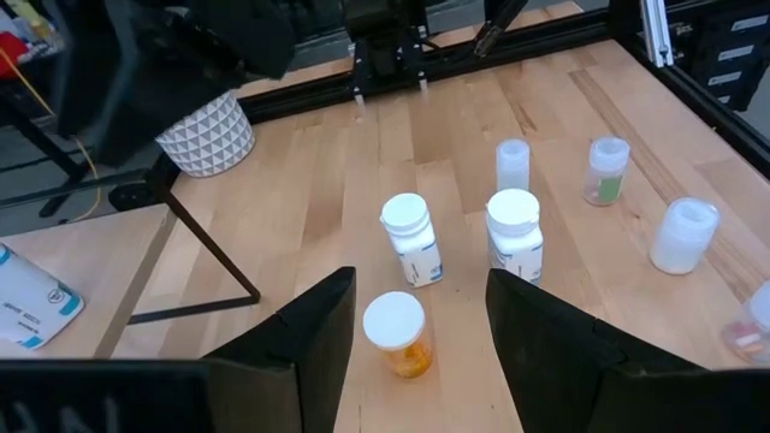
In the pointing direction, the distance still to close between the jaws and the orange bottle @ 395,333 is 13.8 centimetres.
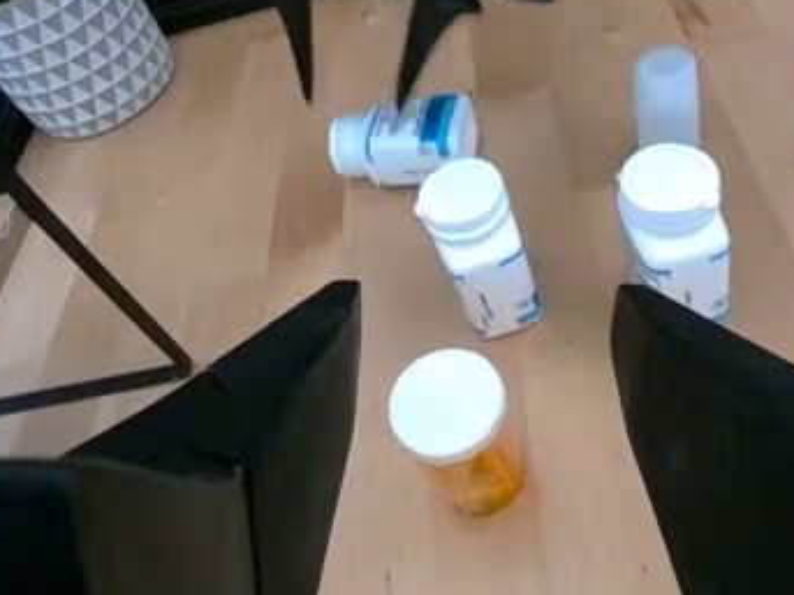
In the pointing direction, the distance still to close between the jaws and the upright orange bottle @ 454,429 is 13.5 centimetres.
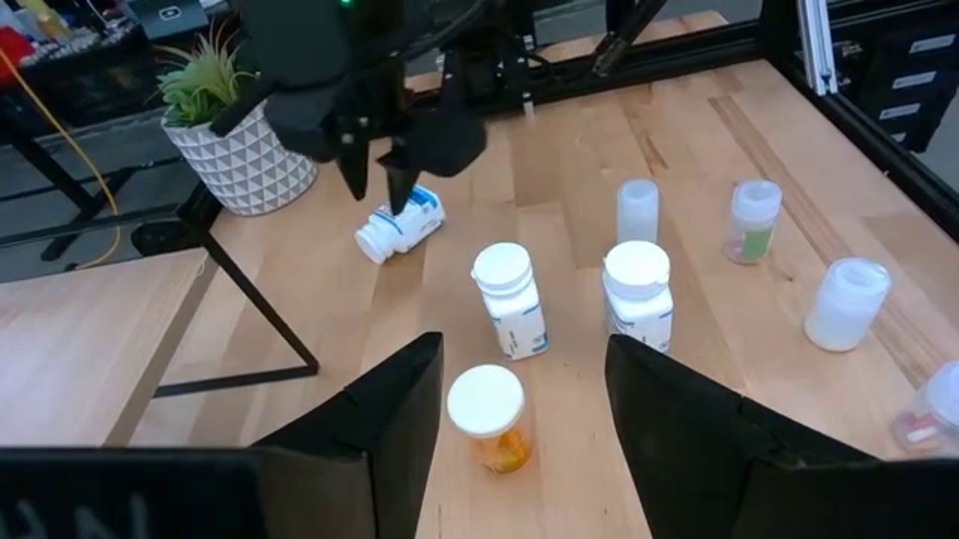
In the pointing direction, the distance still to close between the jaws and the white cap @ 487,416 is 13.7 centimetres.
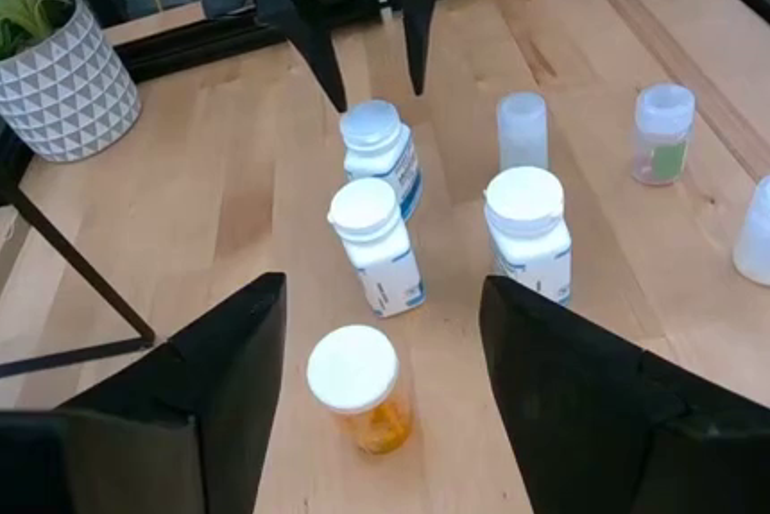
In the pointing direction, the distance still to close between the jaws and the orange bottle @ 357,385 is 13.6 centimetres.
